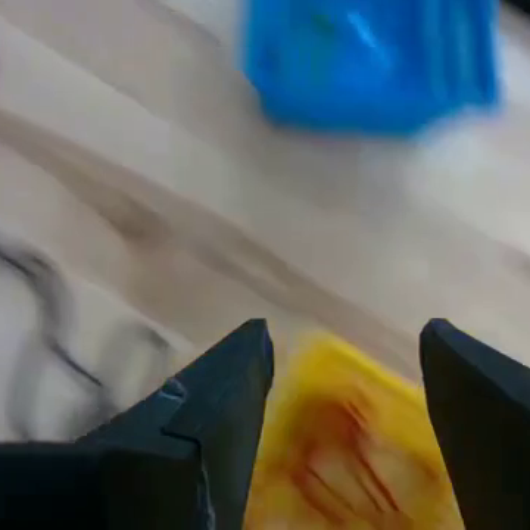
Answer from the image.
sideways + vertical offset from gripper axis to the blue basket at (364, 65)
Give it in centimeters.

The in-plane displacement from the gripper axis to the blue basket at (364, 65) amounts to 2.0 cm to the right and 6.4 cm up.

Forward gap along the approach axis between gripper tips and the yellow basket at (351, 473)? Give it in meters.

0.072 m.

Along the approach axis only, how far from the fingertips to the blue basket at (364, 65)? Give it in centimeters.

Close to 19.5 cm.

